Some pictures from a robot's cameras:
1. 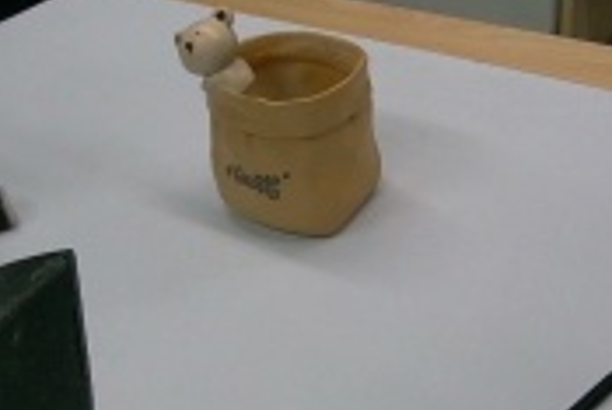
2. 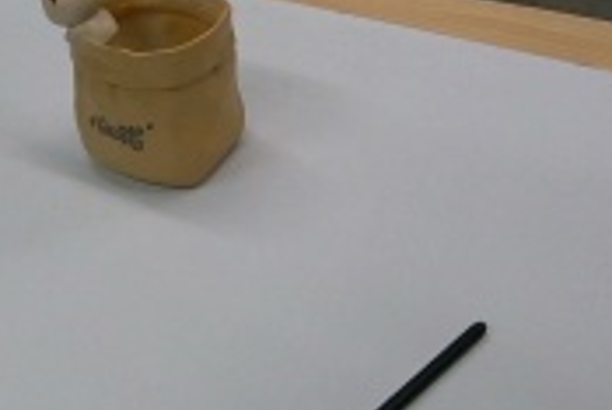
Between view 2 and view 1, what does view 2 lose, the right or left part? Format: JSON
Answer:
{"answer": "left"}
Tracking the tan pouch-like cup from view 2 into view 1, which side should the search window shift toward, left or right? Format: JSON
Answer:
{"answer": "right"}
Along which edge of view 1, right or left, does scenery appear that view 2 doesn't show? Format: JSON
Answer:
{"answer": "left"}
